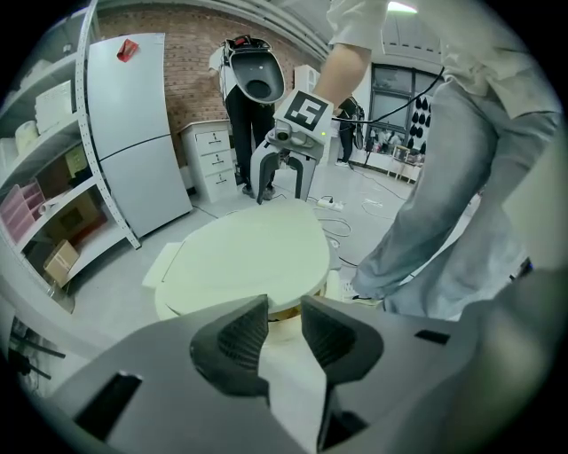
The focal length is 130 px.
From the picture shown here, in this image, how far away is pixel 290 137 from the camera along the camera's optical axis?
191 mm

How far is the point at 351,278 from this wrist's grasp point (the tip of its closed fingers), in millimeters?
613

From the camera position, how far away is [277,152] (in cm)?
21.3

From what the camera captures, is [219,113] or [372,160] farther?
[372,160]

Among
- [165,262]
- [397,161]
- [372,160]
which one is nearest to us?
[165,262]

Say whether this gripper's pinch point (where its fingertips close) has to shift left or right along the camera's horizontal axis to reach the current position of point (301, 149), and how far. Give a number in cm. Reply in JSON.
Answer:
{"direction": "right", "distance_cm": 2.5}

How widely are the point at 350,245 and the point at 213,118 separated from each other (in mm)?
1978

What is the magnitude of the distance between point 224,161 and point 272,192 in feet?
1.826

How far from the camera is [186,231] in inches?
34.80

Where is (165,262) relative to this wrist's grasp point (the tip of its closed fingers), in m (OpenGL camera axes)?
(-0.203, -0.002, -0.068)

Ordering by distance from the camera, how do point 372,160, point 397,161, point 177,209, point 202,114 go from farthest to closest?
1. point 372,160
2. point 397,161
3. point 202,114
4. point 177,209

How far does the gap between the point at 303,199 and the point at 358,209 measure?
1.093m

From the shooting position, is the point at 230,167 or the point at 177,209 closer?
the point at 177,209

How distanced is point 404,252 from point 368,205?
1.030 metres

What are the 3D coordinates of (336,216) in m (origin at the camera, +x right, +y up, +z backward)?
(0.439, 0.097, -1.018)

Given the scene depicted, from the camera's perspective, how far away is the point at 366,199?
4.230ft

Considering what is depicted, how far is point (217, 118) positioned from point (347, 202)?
1819 mm

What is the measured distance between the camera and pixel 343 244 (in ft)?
2.566

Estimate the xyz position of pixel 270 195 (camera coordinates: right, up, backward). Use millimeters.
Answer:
(-115, 329, -1285)

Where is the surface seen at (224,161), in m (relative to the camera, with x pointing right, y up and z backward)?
(-0.542, 0.641, -1.137)

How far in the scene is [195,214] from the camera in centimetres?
107.8

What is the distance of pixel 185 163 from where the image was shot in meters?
1.242

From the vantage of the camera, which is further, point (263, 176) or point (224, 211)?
point (224, 211)

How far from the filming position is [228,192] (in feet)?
4.348

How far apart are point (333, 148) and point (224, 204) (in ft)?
8.416

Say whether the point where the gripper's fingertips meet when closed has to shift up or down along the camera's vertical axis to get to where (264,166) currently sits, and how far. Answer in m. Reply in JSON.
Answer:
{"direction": "up", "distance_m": 0.168}

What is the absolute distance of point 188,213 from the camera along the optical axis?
108.9 cm
